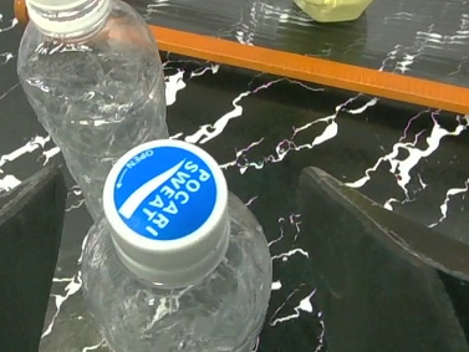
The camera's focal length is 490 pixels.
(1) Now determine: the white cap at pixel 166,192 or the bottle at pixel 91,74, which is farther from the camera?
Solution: bottle
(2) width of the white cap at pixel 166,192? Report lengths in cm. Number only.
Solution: 2.7
